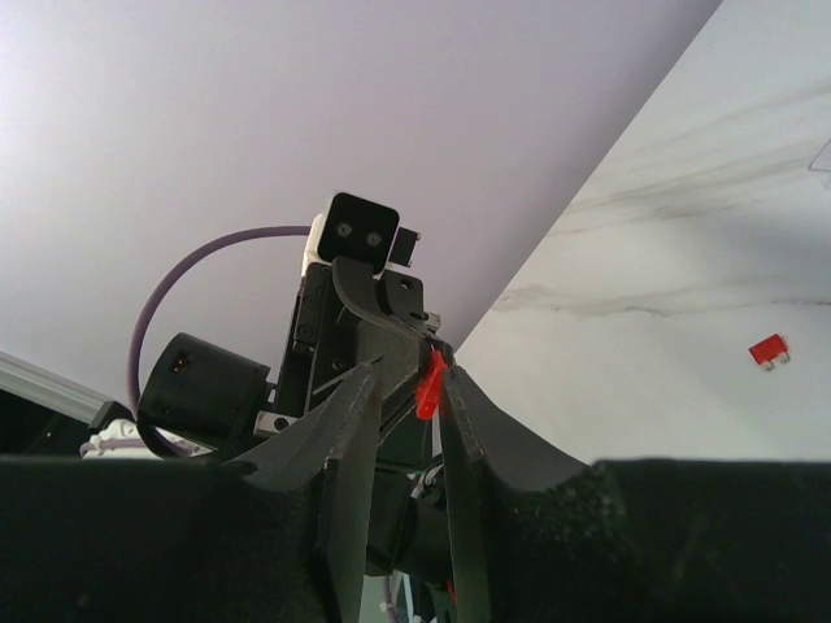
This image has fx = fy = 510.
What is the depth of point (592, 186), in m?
0.618
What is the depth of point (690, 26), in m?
0.593
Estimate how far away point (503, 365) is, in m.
0.594
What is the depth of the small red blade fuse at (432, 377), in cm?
16.5
